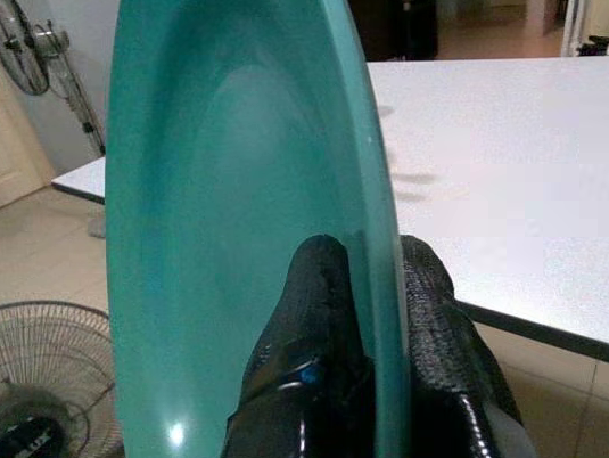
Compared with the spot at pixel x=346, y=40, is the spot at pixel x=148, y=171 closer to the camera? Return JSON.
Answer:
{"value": false}
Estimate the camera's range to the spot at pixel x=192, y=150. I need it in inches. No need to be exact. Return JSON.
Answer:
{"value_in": 7}
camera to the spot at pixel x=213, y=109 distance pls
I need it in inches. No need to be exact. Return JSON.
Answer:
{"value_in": 6}
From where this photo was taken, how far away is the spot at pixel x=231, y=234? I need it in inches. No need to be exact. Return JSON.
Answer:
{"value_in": 6}
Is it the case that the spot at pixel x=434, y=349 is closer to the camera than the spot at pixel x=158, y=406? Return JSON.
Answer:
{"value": true}
